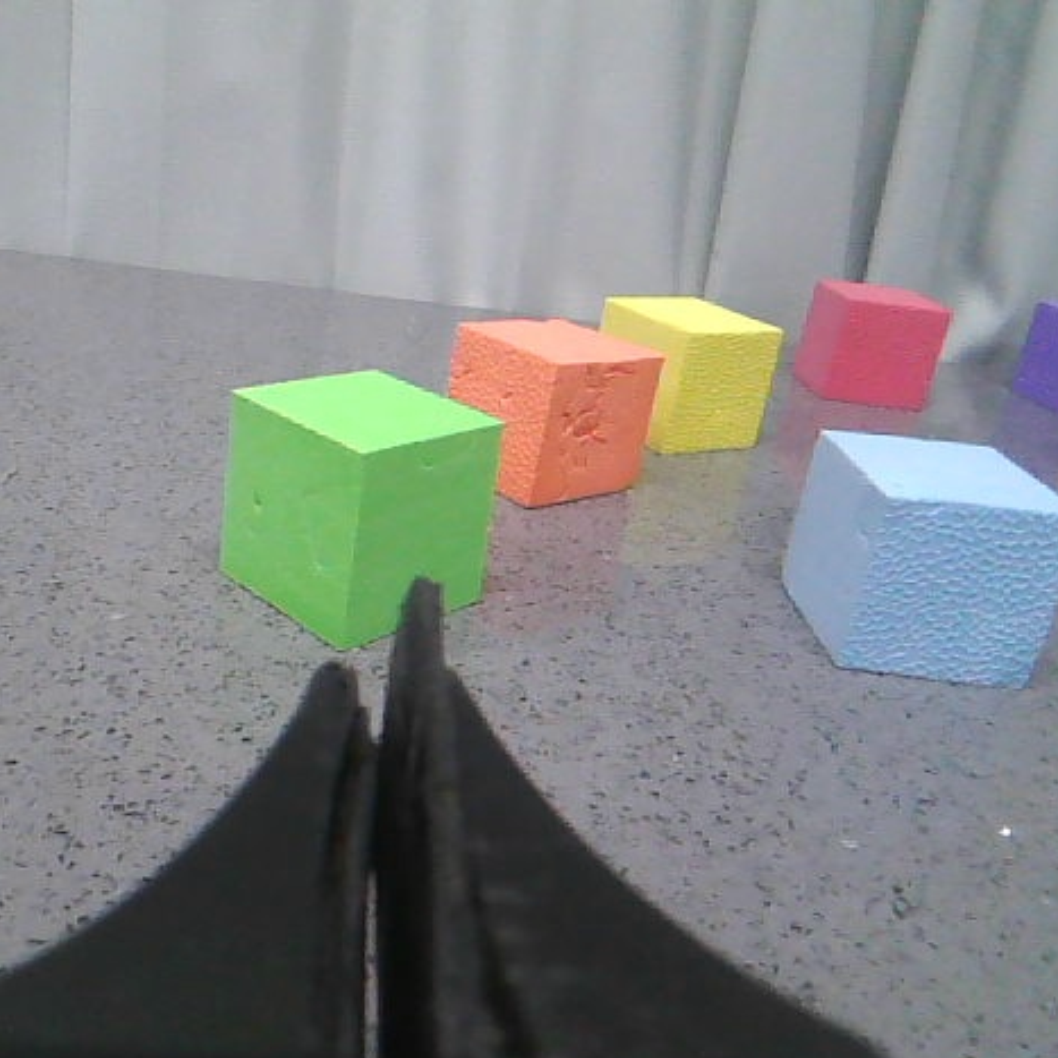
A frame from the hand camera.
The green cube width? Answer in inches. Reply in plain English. The estimated width of the green cube is 3.2 inches.
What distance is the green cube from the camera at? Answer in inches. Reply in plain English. The camera's distance to the green cube comes out to 11.9 inches.
